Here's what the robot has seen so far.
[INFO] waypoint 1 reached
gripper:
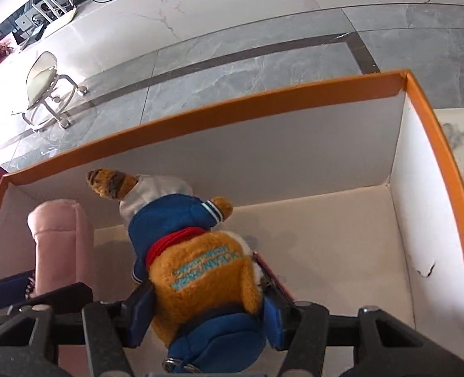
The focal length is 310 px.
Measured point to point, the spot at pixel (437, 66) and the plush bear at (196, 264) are 1030 mm apart.
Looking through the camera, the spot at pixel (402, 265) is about 193 mm away.
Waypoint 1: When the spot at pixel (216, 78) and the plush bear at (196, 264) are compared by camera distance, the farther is the spot at pixel (216, 78).
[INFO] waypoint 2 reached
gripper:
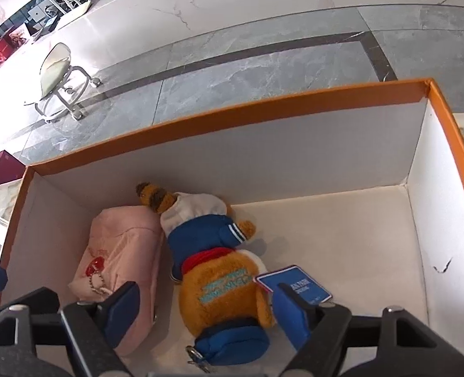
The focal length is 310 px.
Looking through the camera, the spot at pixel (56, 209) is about 237 mm away.
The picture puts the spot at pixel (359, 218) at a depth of 229 mm.
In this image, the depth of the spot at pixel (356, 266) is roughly 213 mm.
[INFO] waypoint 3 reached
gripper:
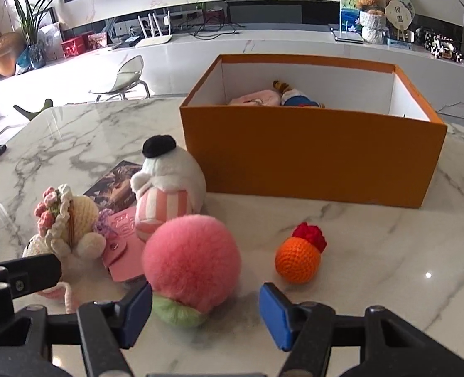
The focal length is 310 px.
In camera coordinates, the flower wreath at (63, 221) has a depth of 259 mm.
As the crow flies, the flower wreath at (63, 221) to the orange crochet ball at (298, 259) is 217 mm.
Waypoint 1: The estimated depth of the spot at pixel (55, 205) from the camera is 172 mm.
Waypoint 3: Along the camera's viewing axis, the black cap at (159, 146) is 297 mm out.
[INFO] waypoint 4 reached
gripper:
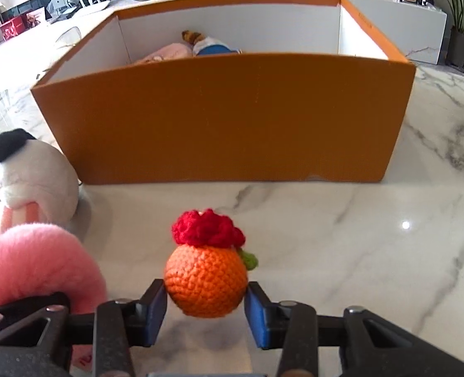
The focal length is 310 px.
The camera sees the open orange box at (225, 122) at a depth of 227 mm.
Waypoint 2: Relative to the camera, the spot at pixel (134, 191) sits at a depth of 238 mm.
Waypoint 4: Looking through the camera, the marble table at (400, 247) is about 218 mm away.
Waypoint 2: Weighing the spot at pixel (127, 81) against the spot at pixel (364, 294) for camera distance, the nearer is the spot at pixel (364, 294).
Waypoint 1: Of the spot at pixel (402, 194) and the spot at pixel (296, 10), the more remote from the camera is the spot at pixel (296, 10).
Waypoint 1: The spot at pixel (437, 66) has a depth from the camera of 774 mm.
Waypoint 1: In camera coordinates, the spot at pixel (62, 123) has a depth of 1147 mm.
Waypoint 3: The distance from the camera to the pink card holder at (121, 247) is 299 mm.
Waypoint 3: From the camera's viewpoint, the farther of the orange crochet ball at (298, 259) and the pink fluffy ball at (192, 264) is the orange crochet ball.
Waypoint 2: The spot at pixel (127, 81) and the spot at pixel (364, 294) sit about 1252 mm from each other.
